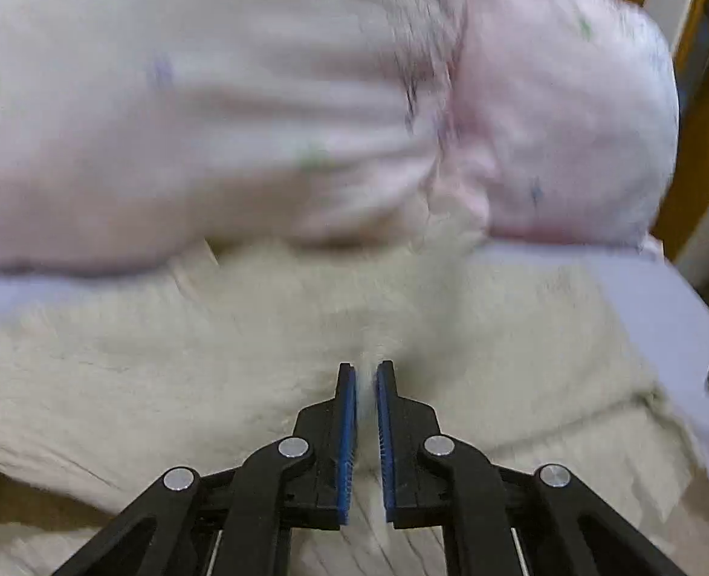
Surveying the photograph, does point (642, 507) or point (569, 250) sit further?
point (569, 250)

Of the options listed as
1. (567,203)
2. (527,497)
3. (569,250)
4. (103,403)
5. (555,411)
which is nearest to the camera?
(527,497)

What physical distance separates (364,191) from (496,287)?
0.447 feet

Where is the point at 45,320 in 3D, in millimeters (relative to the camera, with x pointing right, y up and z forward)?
(-205, -22, 183)

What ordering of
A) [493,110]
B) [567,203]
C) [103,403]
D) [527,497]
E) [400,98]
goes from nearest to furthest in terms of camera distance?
[527,497], [103,403], [400,98], [493,110], [567,203]

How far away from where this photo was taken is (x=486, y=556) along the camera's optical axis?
0.154 feet

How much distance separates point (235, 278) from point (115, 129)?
0.423ft

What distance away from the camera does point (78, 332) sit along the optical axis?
18.7cm

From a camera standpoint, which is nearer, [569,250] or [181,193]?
[181,193]

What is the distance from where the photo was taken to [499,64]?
0.290m

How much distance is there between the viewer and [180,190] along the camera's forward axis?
212 mm

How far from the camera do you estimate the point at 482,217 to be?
0.342m

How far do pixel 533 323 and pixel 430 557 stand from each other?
0.200 m

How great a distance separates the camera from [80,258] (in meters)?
0.212

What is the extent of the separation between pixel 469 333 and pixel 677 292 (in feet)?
1.542

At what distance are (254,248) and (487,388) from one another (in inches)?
7.49

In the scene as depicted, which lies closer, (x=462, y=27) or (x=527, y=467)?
(x=527, y=467)

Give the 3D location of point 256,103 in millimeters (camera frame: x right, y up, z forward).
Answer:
(-62, 115, 209)

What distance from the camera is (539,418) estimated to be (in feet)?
0.699

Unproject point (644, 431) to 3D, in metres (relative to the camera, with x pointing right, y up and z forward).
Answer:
(0.241, -0.122, 0.225)

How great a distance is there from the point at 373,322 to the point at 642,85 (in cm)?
42.6

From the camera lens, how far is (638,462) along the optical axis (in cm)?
20.2

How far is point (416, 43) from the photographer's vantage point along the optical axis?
24.3 centimetres
